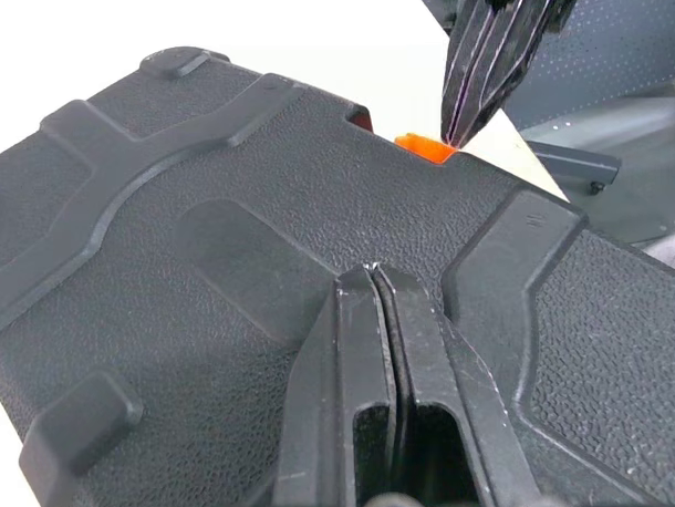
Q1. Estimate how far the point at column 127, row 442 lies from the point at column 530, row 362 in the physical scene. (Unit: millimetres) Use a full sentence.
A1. distance from the point at column 530, row 362 to the point at column 127, row 442 is roughly 90 millimeters

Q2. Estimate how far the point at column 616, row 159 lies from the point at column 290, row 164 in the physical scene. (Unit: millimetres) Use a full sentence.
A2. distance from the point at column 290, row 164 to the point at column 616, row 159 is roughly 1028 millimeters

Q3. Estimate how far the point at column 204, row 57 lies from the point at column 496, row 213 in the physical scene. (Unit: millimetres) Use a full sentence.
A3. distance from the point at column 496, row 213 to the point at column 204, row 57 is roughly 144 millimeters

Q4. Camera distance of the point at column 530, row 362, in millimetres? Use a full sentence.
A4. The camera sees the point at column 530, row 362 at a depth of 95 millimeters.

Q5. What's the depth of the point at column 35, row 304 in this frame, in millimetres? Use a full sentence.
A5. The camera sees the point at column 35, row 304 at a depth of 123 millimeters.

